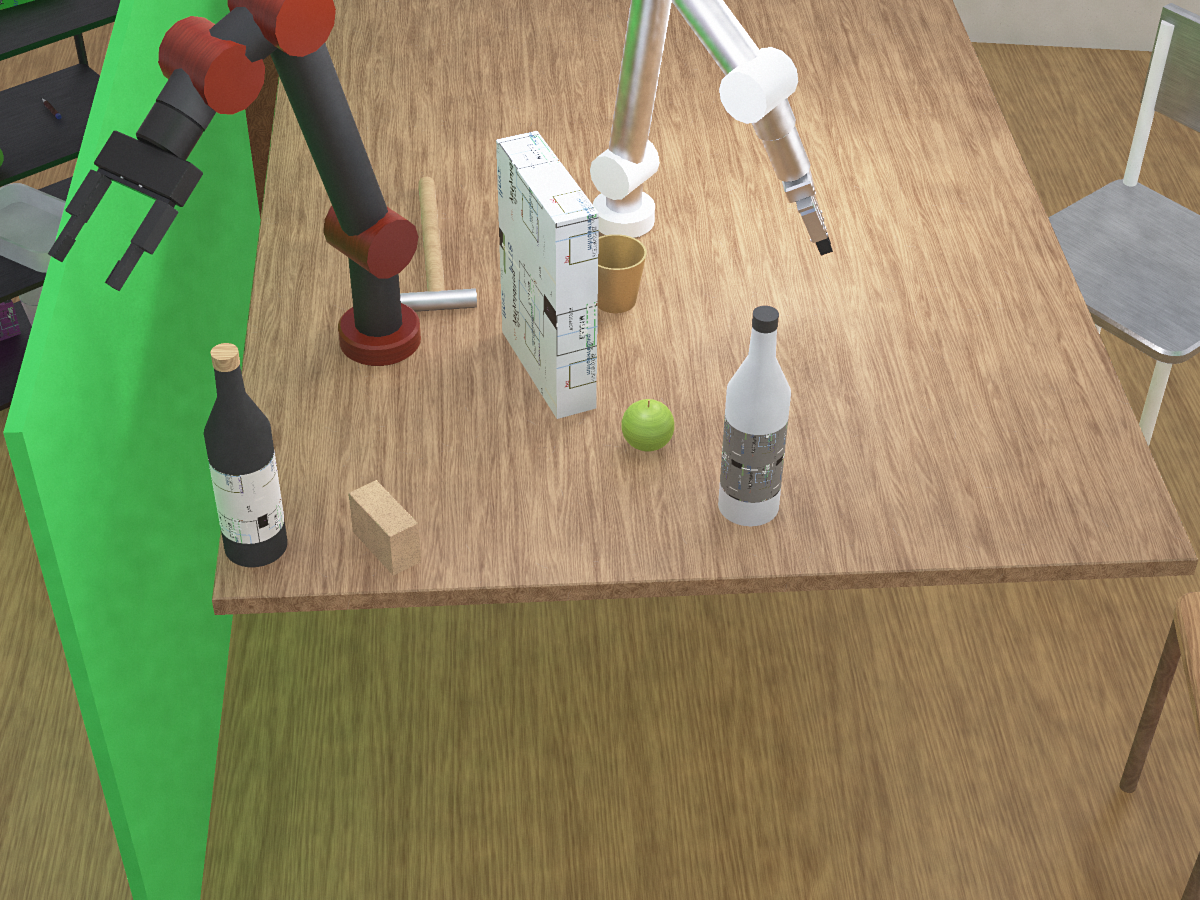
The hammer at pixel x=435, y=262 is at a depth of 2.59 m.
The bottle at pixel x=755, y=429 is at a depth of 2.13 m.
The cup at pixel x=619, y=272 is at a depth of 2.49 m.
The box at pixel x=548, y=272 is at a depth of 2.25 m.
Pixel x=383, y=330 is at a depth of 2.44 m.
